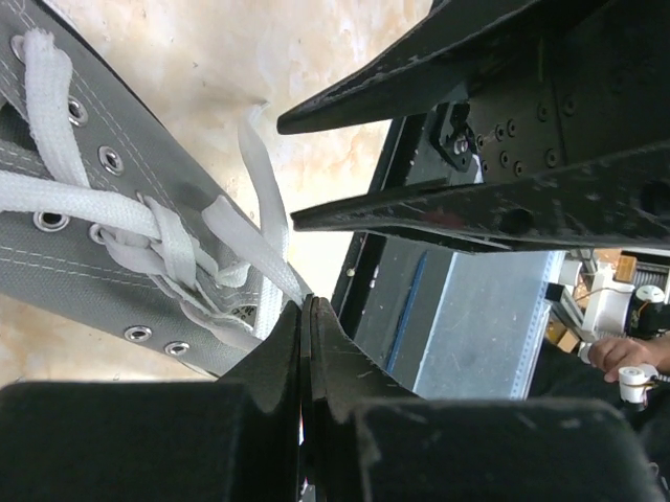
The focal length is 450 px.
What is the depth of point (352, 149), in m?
0.301
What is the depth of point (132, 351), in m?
0.203
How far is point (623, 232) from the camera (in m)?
0.101
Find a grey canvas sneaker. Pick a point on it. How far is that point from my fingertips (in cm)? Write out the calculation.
Where the fingertips would meet: at (309, 310), depth: about 14.9 cm
Grey canvas sneaker: at (35, 192), depth: about 10.8 cm
Forward = object depth - fingertip depth = 10.8 - 14.9 = -4.1 cm
Right of the fingertips: about -6.6 cm
Down from the fingertips: about -3.3 cm
Distance = sqrt(forward^2 + right^2 + down^2) = sqrt((-4.1)^2 + (-6.6)^2 + (-3.3)^2) = 8.4 cm
